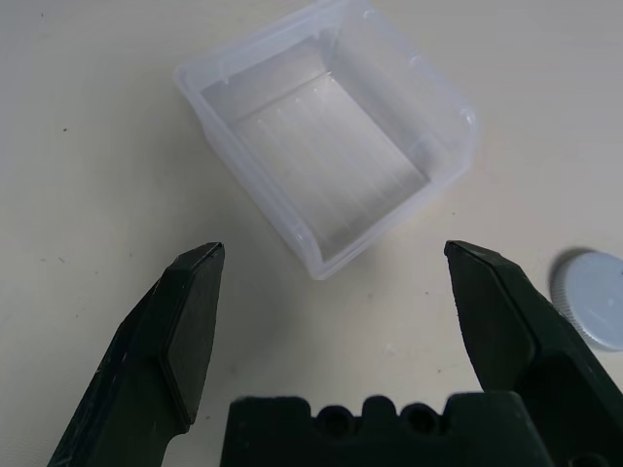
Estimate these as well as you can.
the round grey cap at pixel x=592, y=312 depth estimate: 18.4 cm.
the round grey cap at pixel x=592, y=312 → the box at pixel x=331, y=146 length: 15.3 cm.
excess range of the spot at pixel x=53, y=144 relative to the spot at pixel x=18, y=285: 2.6 cm.
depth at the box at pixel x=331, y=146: 20.2 cm.
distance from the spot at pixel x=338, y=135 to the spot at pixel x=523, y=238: 11.1 cm.
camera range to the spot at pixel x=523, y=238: 19.7 cm.
